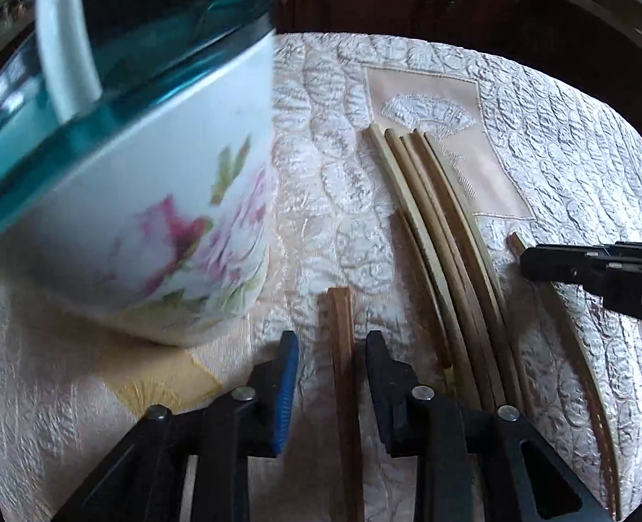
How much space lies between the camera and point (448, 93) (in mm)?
191

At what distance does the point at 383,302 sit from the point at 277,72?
0.586ft

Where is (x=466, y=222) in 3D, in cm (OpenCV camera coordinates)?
(8.5, -2.3, 15.4)

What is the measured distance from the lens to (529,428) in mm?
53

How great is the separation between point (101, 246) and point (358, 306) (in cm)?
11.0

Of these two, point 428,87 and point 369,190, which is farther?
point 428,87

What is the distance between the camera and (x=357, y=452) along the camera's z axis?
0.330ft

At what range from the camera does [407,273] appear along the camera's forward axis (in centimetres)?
14.0

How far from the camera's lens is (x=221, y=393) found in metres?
0.112

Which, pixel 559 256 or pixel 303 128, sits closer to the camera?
pixel 559 256

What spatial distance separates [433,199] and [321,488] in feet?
0.530

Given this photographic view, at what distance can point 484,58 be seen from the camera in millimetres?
189

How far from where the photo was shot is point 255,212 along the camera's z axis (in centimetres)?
8.7

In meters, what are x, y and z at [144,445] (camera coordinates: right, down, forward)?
(-0.046, 0.047, 0.053)

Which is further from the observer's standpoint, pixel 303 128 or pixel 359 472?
pixel 303 128

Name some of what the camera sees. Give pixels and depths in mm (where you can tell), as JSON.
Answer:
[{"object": "white spoon handle", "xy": [65, 37]}, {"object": "dark brown chopstick", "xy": [340, 366], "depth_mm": 118}, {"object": "flowered cup", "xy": [140, 224], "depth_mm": 46}]

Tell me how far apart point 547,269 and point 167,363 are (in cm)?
20.3

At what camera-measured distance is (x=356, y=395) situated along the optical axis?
0.113 metres
